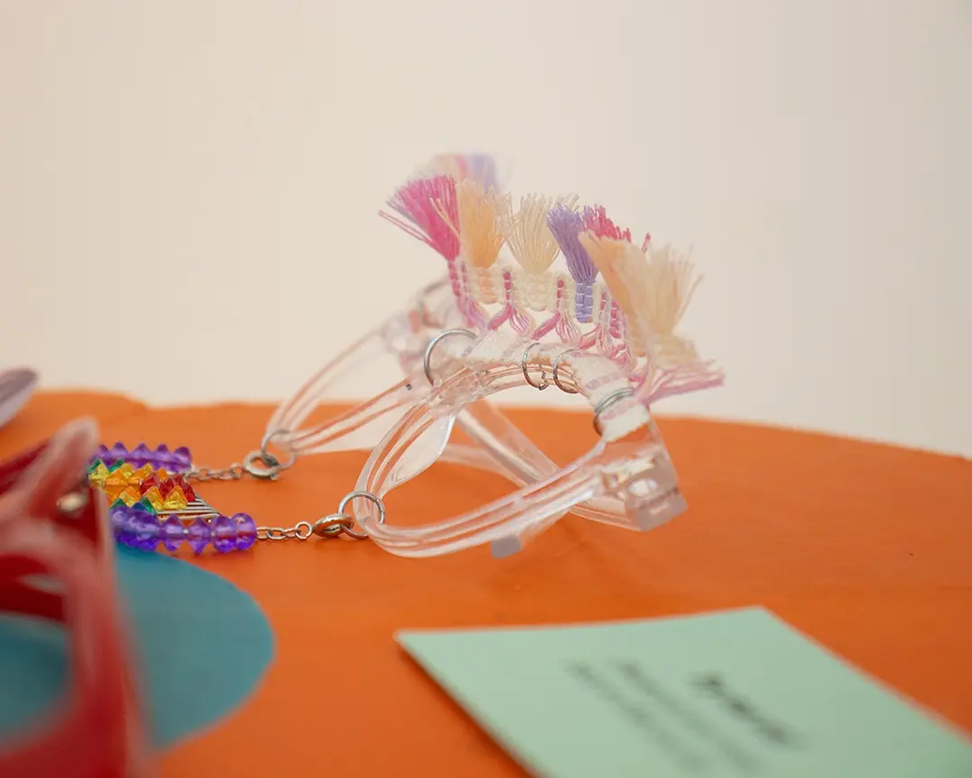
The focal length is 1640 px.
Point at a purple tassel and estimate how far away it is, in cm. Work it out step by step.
Position in the image: (574, 257)
Edge pixels: (560, 203), (590, 320)
Apparent size = √((590 - 560)² + (320 - 203)²) = 121 px
Actual size ≈ 3.8 cm
Depth = focal length · actual size / apparent size = 1640 · 3.8 / 121 = 51.5 cm
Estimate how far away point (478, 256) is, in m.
0.56
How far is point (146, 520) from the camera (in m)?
0.51
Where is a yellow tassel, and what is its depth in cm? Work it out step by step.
Position in the image: (648, 293)
Edge pixels: (589, 233), (689, 360)
Apparent size = √((689 - 589)² + (360 - 233)²) = 162 px
Actual size ≈ 4.7 cm
Depth = focal length · actual size / apparent size = 1640 · 4.7 / 162 = 47.6 cm
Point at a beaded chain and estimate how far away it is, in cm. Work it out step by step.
Position in the image: (184, 512)
Edge pixels: (87, 481), (364, 536)
Apparent size = √((364 - 87)² + (536 - 481)²) = 282 px
Actual size ≈ 9.0 cm
Depth = focal length · actual size / apparent size = 1640 · 9.0 / 282 = 52.3 cm
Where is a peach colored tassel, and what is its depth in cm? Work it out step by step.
Position in the image: (479, 233)
Edge pixels: (475, 180), (485, 303)
Apparent size = √((485 - 475)² + (303 - 180)²) = 123 px
Actual size ≈ 4.2 cm
Depth = focal length · actual size / apparent size = 1640 · 4.2 / 123 = 56.0 cm
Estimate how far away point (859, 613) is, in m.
0.47
